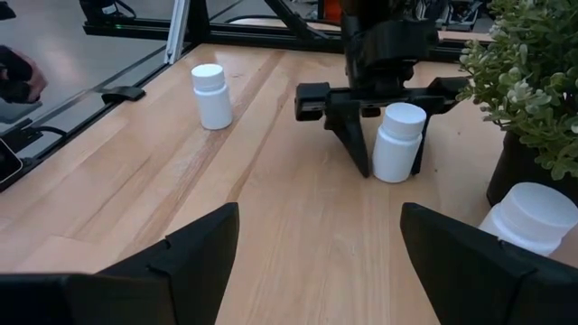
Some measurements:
Please determine the vector pointing from the gripper's fingertips to the bottle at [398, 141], with components in m along the camera axes (x forward, y left, z up).
=> (0.152, -0.085, 0.039)
What translation, in m, carries the fingertip point onto the plant? Express it along the camera axes: x forward, y left, z up.
=> (0.068, -0.130, 0.075)
